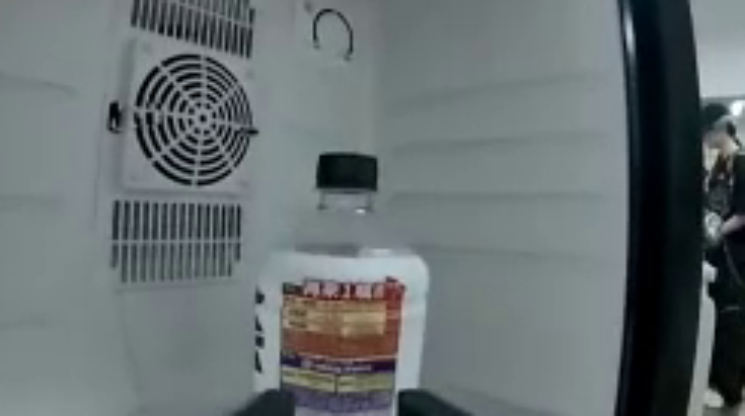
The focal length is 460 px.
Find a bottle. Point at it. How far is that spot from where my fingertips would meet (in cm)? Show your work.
Where the fingertips would meet: pixel (377, 382), depth ≈ 11.0 cm
Bottle: pixel (339, 302), depth ≈ 18.2 cm
Ahead = object depth - fingertip depth = 18.2 - 11.0 = 7.2 cm
Right of the fingertips ≈ -1.1 cm
Down from the fingertips ≈ 0.0 cm
Total distance = sqrt(ahead^2 + right^2 + down^2) = sqrt(7.2^2 + (-1.1)^2 + 0.0^2) = 7.3 cm
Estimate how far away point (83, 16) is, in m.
0.228
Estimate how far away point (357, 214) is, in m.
0.220
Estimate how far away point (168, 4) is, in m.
0.267
